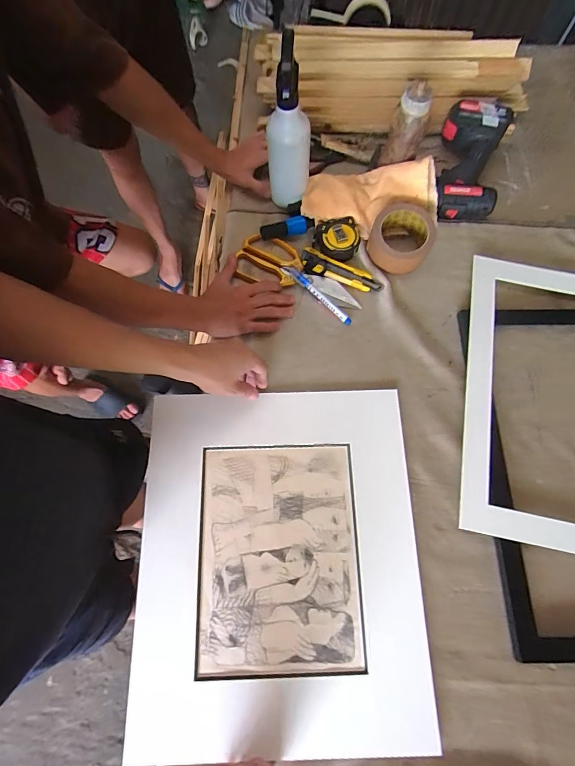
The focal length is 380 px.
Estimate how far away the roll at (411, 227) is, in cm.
64.5
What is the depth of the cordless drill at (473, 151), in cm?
68.9
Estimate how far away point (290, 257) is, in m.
0.644
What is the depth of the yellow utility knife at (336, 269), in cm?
64.6
